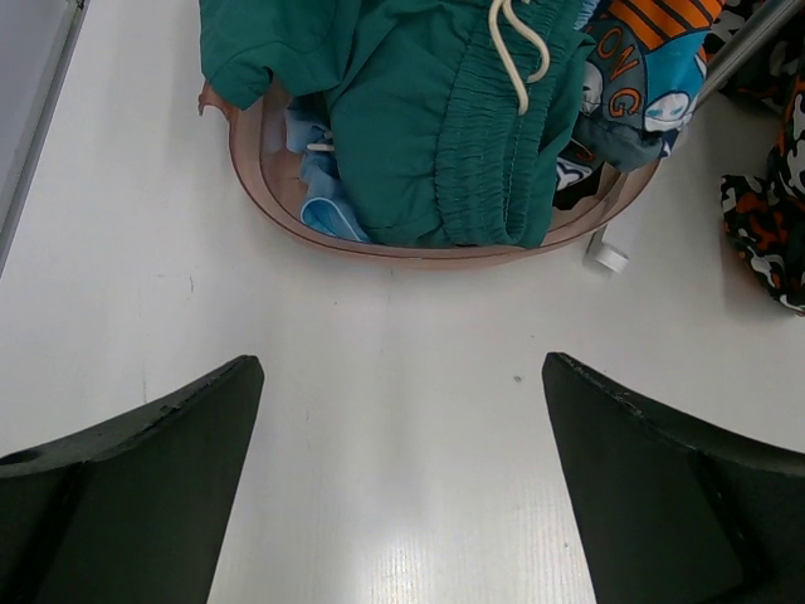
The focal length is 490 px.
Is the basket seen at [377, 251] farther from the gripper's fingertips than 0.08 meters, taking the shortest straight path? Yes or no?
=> Yes
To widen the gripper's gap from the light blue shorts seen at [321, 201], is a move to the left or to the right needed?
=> right
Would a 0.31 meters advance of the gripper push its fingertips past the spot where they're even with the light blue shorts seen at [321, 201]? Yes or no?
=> Yes
